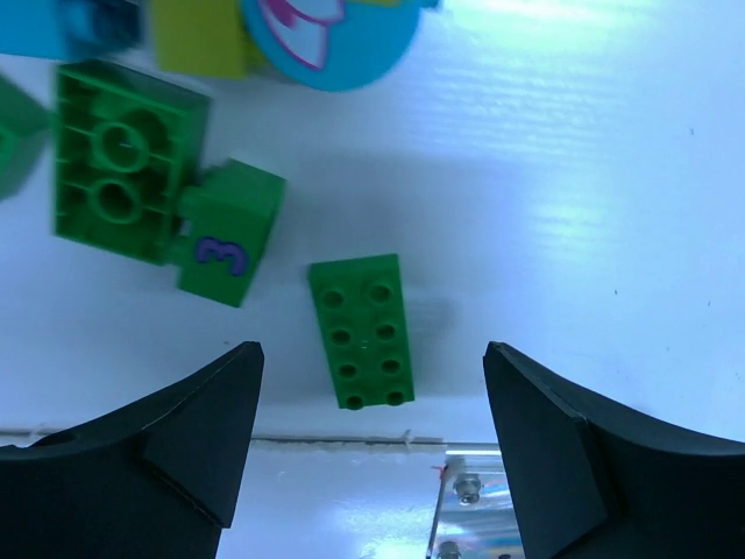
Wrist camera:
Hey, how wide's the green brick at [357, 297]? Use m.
0.029 metres

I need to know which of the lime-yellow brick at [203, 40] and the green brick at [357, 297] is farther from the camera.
The green brick

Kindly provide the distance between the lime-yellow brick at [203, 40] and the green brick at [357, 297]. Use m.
0.088 metres

